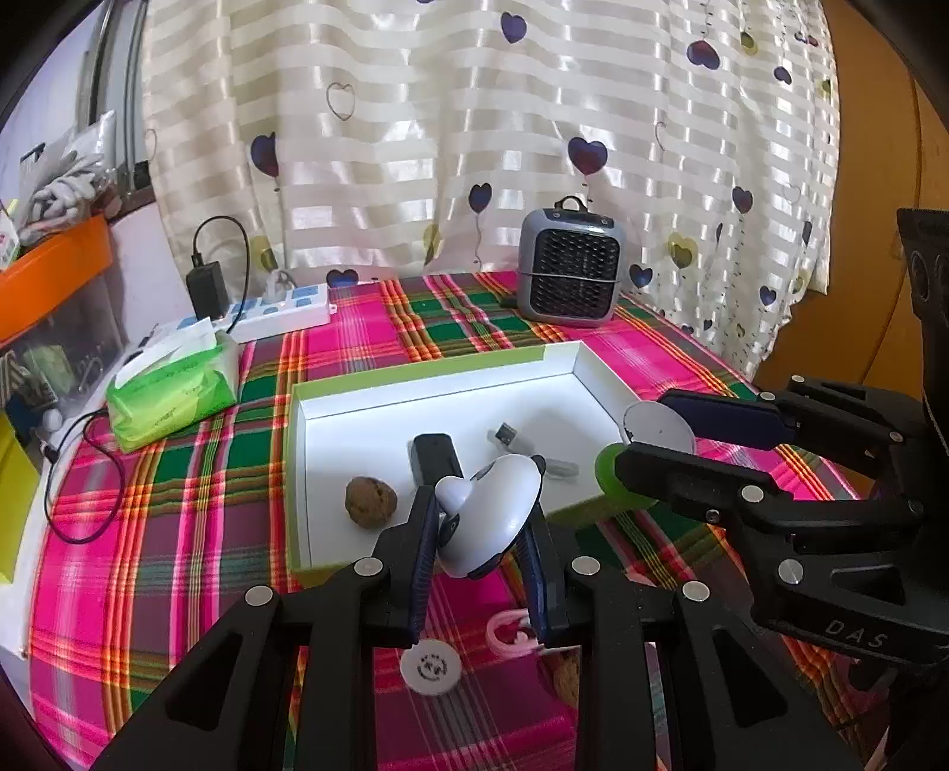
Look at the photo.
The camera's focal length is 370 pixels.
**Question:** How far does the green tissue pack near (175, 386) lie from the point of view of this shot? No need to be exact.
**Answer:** 24 cm

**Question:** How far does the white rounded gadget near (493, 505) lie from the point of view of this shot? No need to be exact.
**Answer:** 10 cm

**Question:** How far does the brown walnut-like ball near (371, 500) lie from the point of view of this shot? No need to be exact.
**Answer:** 19 cm

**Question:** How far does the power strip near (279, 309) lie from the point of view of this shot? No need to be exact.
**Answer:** 37 cm

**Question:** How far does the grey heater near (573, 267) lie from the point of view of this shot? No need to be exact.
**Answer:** 36 cm

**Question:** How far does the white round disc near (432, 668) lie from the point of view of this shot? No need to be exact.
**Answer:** 13 cm

